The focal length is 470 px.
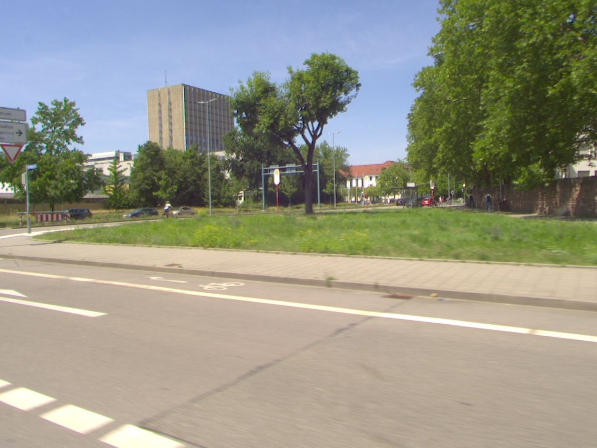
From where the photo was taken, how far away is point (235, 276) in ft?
34.4

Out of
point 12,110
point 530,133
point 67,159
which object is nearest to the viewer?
point 12,110

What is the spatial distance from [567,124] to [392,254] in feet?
66.7

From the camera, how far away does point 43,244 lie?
18.7 metres

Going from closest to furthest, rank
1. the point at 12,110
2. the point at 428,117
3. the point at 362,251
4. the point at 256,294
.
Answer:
the point at 256,294, the point at 362,251, the point at 12,110, the point at 428,117

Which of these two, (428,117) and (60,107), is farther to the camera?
(60,107)

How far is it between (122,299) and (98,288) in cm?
153

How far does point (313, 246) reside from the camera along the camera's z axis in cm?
1299

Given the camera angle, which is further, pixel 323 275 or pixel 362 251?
pixel 362 251

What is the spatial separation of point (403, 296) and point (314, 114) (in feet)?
79.3

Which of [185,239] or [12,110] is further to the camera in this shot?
[12,110]

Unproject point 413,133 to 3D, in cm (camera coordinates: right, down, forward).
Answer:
(1258, -952, 5168)

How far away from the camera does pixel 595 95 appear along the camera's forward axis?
23.3 metres

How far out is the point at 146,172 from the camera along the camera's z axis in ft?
244

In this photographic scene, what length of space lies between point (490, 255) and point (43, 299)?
358 inches

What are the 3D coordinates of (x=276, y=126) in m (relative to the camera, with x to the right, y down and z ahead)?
(-1.42, -6.07, 30.52)

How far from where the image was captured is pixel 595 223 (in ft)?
72.5

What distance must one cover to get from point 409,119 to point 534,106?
736 inches

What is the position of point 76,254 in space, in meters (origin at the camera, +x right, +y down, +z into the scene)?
(-6.93, 0.92, 14.91)

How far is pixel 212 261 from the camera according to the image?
12.5m

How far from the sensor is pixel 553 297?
739 centimetres

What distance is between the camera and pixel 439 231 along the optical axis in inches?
771

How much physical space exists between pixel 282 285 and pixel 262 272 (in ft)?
3.41
